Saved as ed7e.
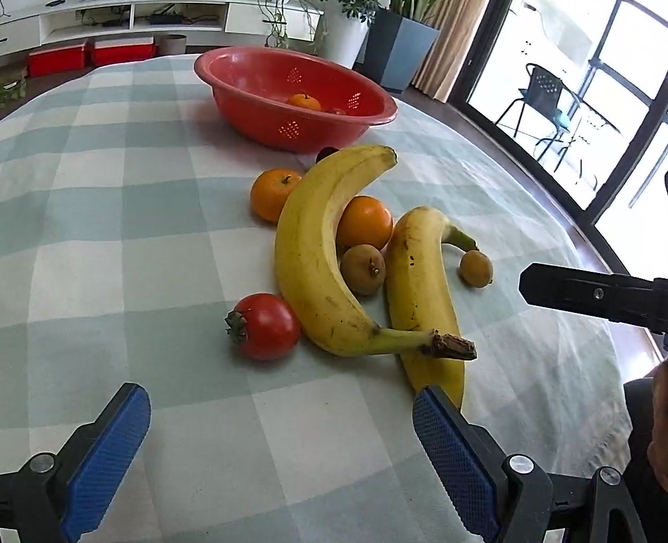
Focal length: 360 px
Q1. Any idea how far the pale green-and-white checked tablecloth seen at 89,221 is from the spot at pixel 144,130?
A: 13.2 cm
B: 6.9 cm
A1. A

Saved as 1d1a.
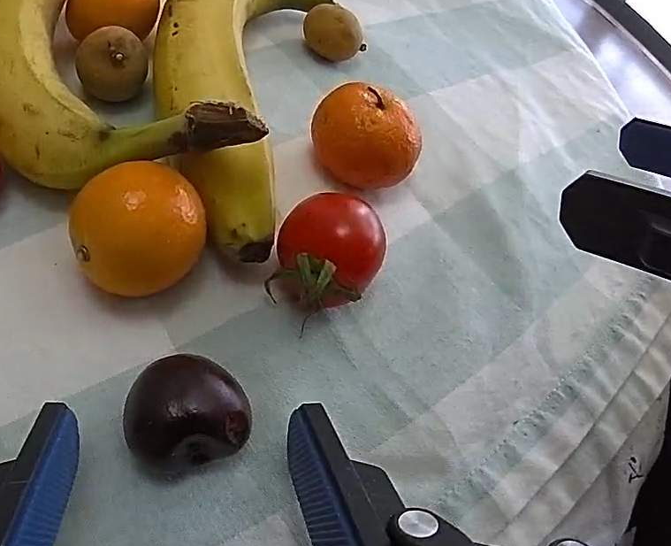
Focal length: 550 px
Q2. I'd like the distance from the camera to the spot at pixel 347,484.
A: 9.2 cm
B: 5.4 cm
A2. A

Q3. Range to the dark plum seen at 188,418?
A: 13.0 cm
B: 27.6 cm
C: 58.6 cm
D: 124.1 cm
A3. A

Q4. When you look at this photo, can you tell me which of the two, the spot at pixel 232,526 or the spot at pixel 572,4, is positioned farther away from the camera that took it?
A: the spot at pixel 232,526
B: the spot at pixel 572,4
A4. B

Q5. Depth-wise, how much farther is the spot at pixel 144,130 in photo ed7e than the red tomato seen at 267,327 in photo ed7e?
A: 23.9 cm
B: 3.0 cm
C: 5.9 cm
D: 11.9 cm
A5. D

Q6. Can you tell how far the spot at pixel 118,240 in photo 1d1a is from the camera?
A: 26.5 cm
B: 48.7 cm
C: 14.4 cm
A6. C

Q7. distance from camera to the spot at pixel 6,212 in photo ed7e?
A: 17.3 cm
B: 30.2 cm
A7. A

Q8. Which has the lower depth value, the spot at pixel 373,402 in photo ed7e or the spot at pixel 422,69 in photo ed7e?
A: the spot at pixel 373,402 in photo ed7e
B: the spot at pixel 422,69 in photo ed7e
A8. A

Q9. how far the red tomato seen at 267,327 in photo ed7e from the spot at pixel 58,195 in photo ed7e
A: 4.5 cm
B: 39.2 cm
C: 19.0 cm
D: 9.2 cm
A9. C

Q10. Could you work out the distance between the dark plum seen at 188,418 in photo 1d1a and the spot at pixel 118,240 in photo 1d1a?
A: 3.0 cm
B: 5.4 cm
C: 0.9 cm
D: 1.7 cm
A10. B

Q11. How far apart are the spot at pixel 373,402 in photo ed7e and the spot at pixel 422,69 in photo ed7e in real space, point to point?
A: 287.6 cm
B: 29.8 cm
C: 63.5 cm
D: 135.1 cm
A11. A

